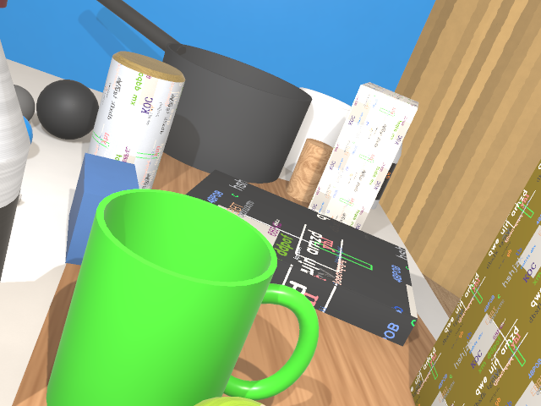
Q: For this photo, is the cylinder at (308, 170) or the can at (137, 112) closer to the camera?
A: The can
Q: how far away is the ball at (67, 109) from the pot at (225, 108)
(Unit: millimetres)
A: Approx. 172 mm
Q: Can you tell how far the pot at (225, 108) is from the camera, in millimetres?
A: Approx. 613 mm
